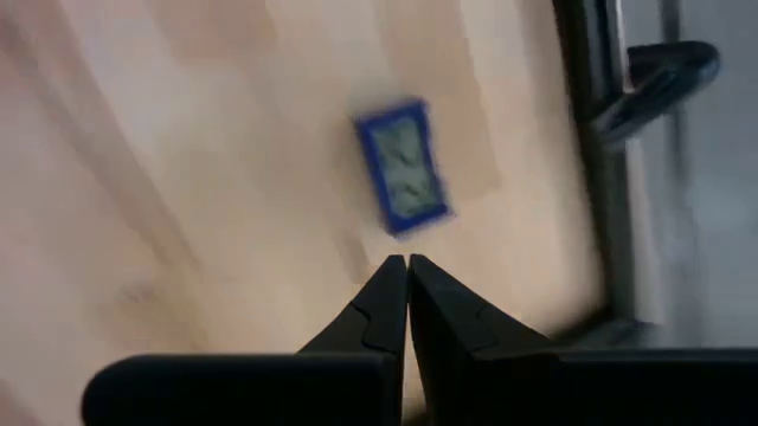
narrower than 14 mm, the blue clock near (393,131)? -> No
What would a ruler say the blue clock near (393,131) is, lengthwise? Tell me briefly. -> Around 59 mm long.
